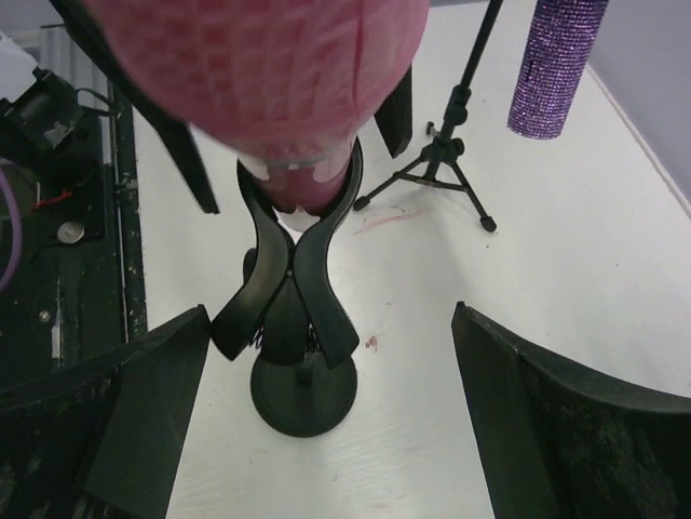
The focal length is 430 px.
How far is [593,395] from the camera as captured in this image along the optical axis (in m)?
0.073

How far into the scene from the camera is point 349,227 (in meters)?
0.529

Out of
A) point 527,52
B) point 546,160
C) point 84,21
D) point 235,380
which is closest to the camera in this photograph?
point 84,21

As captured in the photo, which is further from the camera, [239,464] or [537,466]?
[239,464]

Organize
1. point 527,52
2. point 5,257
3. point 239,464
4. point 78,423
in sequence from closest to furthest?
point 78,423 → point 527,52 → point 239,464 → point 5,257

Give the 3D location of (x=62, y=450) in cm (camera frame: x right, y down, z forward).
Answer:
(-4.9, 3.2, 7.2)

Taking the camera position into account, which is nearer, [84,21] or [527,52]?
[84,21]

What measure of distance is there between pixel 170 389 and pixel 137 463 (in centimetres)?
2.1

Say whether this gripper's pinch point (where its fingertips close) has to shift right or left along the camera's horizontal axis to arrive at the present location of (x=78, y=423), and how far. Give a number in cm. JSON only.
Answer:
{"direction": "left", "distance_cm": 4.3}

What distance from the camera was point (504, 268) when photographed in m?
0.519

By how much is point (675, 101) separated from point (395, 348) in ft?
1.730

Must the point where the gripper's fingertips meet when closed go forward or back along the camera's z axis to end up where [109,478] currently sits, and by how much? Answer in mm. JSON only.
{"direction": "back", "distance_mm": 63}

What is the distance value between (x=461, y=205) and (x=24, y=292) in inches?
20.70

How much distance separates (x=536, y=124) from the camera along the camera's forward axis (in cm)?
27.9

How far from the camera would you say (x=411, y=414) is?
43.9cm

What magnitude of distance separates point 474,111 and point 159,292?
0.501m

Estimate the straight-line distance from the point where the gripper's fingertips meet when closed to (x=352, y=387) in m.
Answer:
0.311

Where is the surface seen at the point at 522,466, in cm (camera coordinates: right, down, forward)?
(3.8, 4.5, 9.3)

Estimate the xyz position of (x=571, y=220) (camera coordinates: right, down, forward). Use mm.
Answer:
(296, -55, 557)

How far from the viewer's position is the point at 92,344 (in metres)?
0.447

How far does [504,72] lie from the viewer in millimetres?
670

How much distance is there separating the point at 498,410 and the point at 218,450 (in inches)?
14.84

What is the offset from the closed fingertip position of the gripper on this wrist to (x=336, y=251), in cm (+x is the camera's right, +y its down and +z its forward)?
(-0.8, -3.2, 36.5)

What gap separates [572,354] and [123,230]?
1.799 ft

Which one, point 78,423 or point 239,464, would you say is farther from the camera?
point 239,464

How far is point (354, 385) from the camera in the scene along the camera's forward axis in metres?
0.440

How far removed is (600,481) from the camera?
0.213ft
